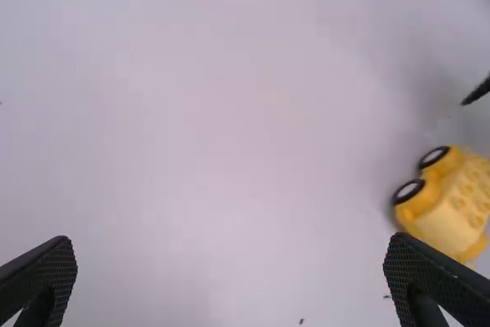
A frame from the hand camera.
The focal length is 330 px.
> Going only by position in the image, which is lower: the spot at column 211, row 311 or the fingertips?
In the image, the spot at column 211, row 311 appears lower than the fingertips.
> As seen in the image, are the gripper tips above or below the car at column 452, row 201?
In the image, the gripper tips are below the car at column 452, row 201.
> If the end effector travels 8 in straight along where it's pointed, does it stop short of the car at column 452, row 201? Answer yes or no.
no
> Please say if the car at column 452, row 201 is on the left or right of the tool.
Should be right.
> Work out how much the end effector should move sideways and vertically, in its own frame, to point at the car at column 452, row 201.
It's 6.1 in right and 2.7 in down in the gripper's frame.
